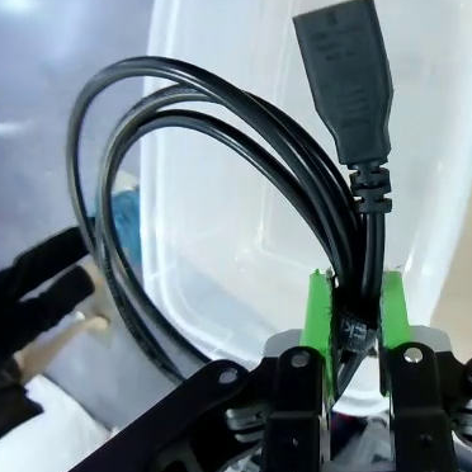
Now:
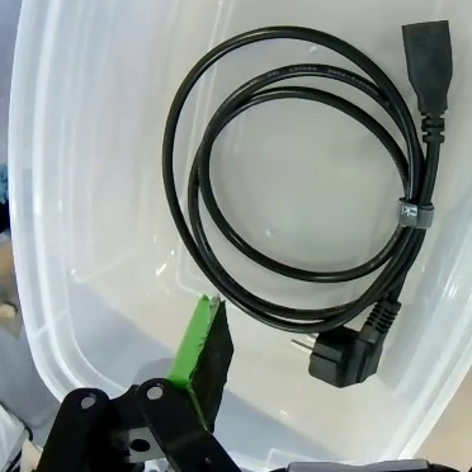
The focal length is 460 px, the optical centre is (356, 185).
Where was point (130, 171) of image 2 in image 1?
[222, 166]
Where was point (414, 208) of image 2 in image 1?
moved
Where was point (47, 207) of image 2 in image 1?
[166, 185]
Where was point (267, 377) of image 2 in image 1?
hidden
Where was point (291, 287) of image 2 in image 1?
hidden
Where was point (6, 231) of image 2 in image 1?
[101, 247]
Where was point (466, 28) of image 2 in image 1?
[453, 48]
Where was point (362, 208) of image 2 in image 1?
hidden
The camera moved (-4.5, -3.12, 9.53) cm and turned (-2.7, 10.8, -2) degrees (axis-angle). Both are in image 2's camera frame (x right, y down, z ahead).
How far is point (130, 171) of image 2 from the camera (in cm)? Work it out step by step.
In image 1: (222, 166)
Lens distortion: too large to triangulate
Estimated depth ≈ 25.7 cm
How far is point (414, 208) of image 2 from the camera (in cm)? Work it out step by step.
In image 1: it moved, so can't triangulate
Estimated depth ≈ 23.6 cm
